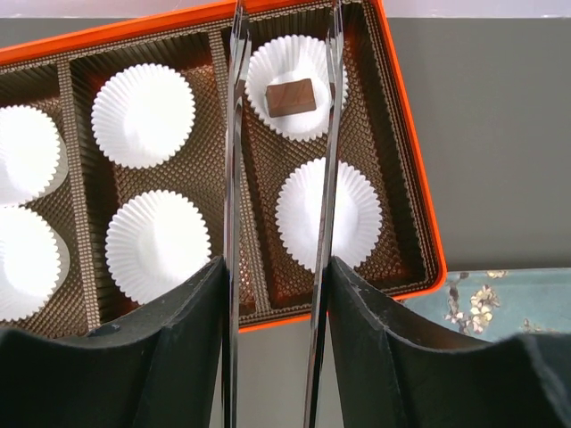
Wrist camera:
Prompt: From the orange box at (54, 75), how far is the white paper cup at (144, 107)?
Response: 6.6 cm.

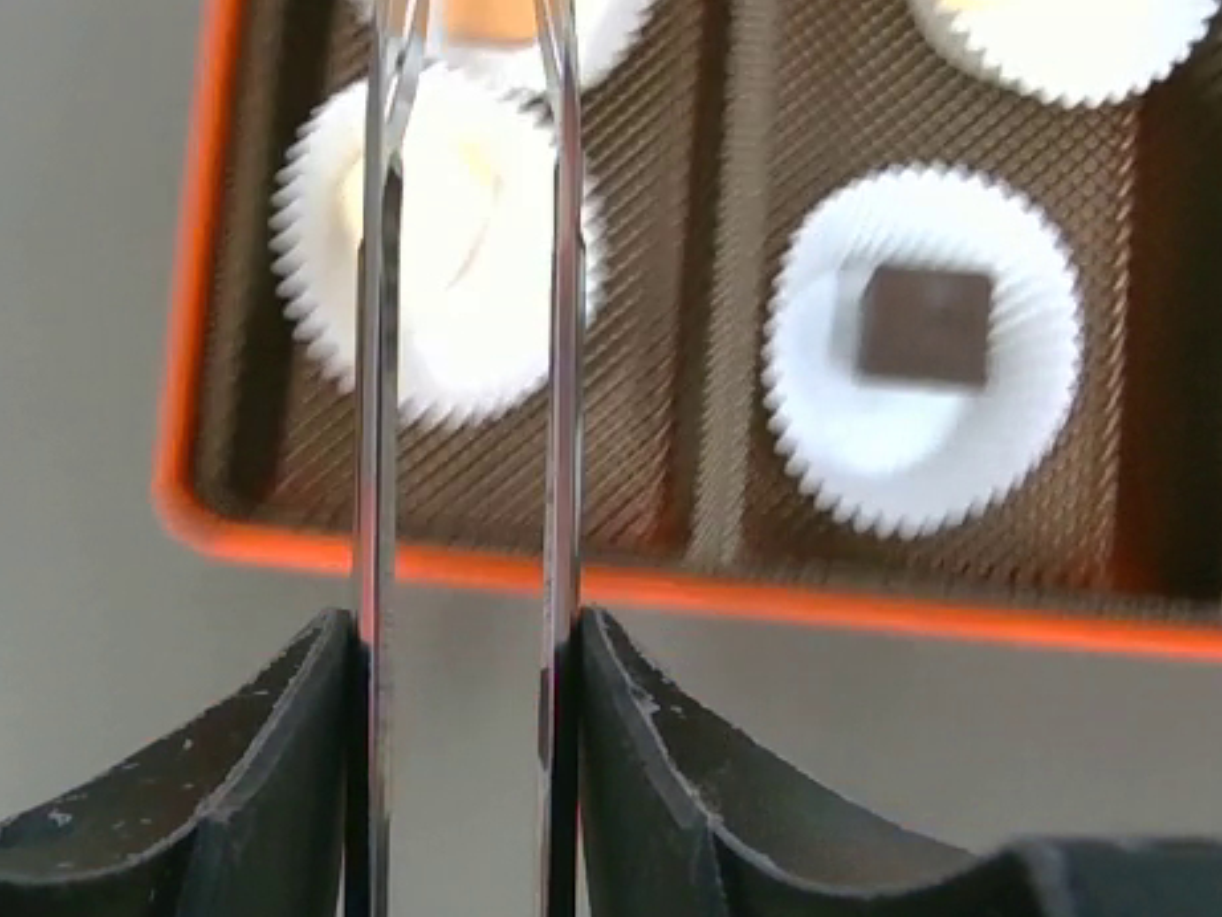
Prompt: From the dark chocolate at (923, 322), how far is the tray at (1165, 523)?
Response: 6.6 cm.

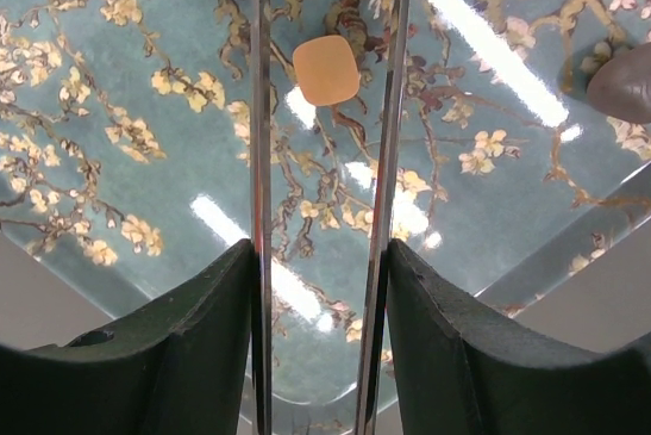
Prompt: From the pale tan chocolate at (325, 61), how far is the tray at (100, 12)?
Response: 10.6 cm.

